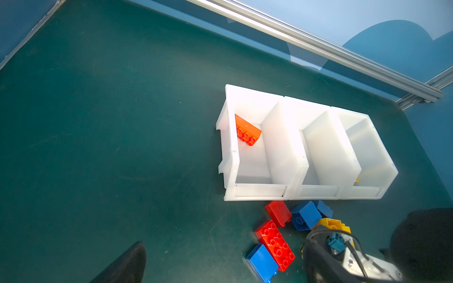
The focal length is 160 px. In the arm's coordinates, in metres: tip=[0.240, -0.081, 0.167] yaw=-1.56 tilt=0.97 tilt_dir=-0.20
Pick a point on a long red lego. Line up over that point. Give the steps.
Long red lego: pixel (268, 234)
Going straight down, the gripper lands at: (190, 242)
Error right in the image ≈ 0.117 m
Error up in the image ≈ 0.009 m
Image right, in the arm's axes = (cos(yaw), sin(yaw)) = (cos(-1.56), sin(-1.56)) = (0.011, -1.000)
Image up, in the arm's axes = (-sin(yaw), cos(yaw)) = (1.000, 0.011)
Move = error right × image right + error up × image up = 0.117 × (0.011, -1.000) + 0.009 × (1.000, 0.011) = (0.010, -0.117) m
Goal = tip + move = (0.240, -0.081) + (0.010, -0.117) = (0.250, -0.198) m
Length of the move = √(0.010² + (-0.117)²) = 0.117 m
Lined up before moving (within 0.02 m)? 0.117 ≥ 0.02, so no
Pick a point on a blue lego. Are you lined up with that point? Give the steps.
Blue lego: pixel (263, 264)
Going straight down, the gripper lands at: (190, 242)
Error right in the image ≈ 0.107 m
Error up in the image ≈ -0.029 m
Image right, in the arm's axes = (cos(yaw), sin(yaw)) = (cos(-1.56), sin(-1.56)) = (0.011, -1.000)
Image up, in the arm's axes = (-sin(yaw), cos(yaw)) = (1.000, 0.011)
Move = error right × image right + error up × image up = 0.107 × (0.011, -1.000) + (-0.029) × (1.000, 0.011) = (-0.028, -0.107) m
Goal = tip + move = (0.240, -0.081) + (-0.028, -0.107) = (0.212, -0.188) m
Length of the move = √((-0.028)² + (-0.107)²) = 0.111 m
Lined up (within 0.02 m)? 0.111 ≥ 0.02, so no
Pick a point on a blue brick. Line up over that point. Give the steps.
Blue brick: pixel (324, 209)
Going straight down, the gripper lands at: (190, 242)
Error right in the image ≈ 0.233 m
Error up in the image ≈ 0.045 m
Image right, in the arm's axes = (cos(yaw), sin(yaw)) = (cos(-1.56), sin(-1.56)) = (0.011, -1.000)
Image up, in the arm's axes = (-sin(yaw), cos(yaw)) = (1.000, 0.011)
Move = error right × image right + error up × image up = 0.233 × (0.011, -1.000) + 0.045 × (1.000, 0.011) = (0.048, -0.233) m
Goal = tip + move = (0.240, -0.081) + (0.048, -0.233) = (0.288, -0.314) m
Length of the move = √(0.048² + (-0.233)²) = 0.238 m
Lined up before moving (within 0.02 m)? 0.238 ≥ 0.02, so no
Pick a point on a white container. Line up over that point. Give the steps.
White container: pixel (378, 174)
Going straight down, the gripper lands at: (190, 242)
Error right in the image ≈ 0.387 m
Error up in the image ≈ 0.117 m
Image right, in the arm's axes = (cos(yaw), sin(yaw)) = (cos(-1.56), sin(-1.56)) = (0.011, -1.000)
Image up, in the arm's axes = (-sin(yaw), cos(yaw)) = (1.000, 0.011)
Move = error right × image right + error up × image up = 0.387 × (0.011, -1.000) + 0.117 × (1.000, 0.011) = (0.121, -0.386) m
Goal = tip + move = (0.240, -0.081) + (0.121, -0.386) = (0.361, -0.467) m
Length of the move = √(0.121² + (-0.386)²) = 0.405 m
Lined up before moving (within 0.02 m)? 0.405 ≥ 0.02, so no
